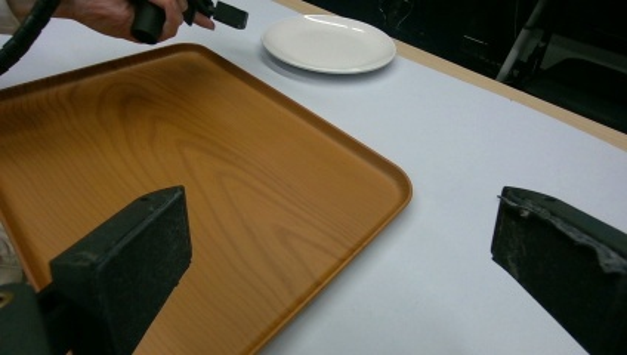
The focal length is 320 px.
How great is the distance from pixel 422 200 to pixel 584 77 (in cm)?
109.3

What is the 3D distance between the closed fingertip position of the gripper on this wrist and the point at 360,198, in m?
0.172

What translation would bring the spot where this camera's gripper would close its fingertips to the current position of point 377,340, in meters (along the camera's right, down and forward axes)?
(0.032, 0.096, 0.088)

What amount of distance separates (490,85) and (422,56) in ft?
0.398

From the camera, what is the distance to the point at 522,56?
1.400m

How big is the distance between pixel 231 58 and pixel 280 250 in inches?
12.55

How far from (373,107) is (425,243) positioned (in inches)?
7.59

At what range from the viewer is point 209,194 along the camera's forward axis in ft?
0.885

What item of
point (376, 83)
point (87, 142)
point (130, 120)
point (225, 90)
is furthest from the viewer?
point (376, 83)

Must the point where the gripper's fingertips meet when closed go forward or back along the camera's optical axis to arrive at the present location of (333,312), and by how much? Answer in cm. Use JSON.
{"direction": "forward", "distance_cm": 10.0}

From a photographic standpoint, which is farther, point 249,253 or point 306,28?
point 306,28

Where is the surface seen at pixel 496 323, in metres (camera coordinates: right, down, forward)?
(0.123, 0.098, 0.215)

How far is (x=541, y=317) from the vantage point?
0.220m

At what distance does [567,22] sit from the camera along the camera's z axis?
1173 millimetres

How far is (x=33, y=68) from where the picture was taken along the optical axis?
0.390 meters

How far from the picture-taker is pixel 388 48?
485mm

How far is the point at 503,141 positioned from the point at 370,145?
0.158 meters

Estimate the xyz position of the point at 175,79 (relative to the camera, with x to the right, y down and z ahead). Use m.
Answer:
(-0.169, -0.120, 0.394)

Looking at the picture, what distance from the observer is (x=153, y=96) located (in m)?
0.363

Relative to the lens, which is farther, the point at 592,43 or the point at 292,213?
the point at 592,43

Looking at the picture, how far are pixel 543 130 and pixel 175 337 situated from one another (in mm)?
435

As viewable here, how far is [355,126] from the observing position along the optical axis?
0.359 m

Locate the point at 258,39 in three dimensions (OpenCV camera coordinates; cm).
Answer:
(-8.6, -21.5, 50.0)

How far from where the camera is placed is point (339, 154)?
1.045ft

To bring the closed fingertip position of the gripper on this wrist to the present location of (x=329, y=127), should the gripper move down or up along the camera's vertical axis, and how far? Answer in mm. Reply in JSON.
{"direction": "up", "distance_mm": 58}

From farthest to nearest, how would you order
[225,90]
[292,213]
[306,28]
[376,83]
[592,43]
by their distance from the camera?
[592,43] → [306,28] → [376,83] → [225,90] → [292,213]
